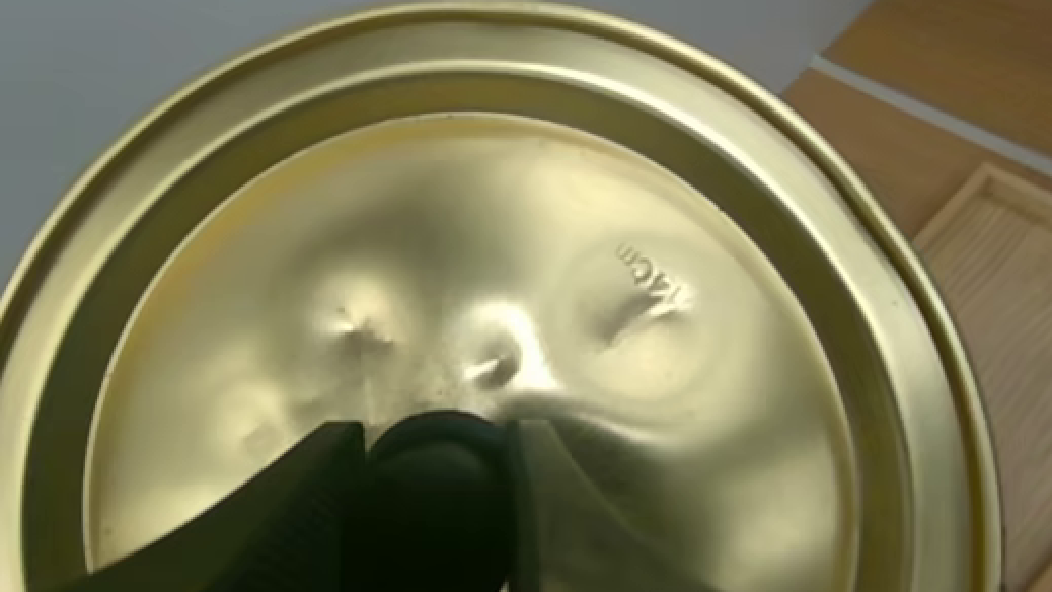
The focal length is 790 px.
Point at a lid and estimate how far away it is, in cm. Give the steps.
Pixel: (491, 207)
Opposite edges: (13, 281), (978, 403)
Span in pixels = √((978 - 13)² + (403 - 281)²) = 973 px
Real span ≈ 17.6 cm
Distance from the camera = focal length × real span / span in pixels = 790 × 17.6 / 973 = 14.3 cm
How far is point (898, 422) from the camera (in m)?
0.135
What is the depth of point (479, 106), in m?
0.157
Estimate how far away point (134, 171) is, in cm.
15.4
